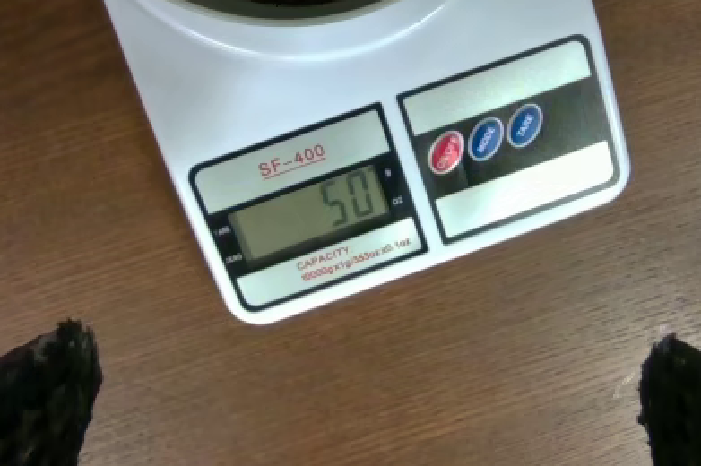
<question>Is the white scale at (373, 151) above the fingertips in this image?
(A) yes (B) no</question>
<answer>A</answer>
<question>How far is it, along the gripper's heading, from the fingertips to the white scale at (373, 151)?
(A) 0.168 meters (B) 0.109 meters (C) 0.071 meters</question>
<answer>B</answer>
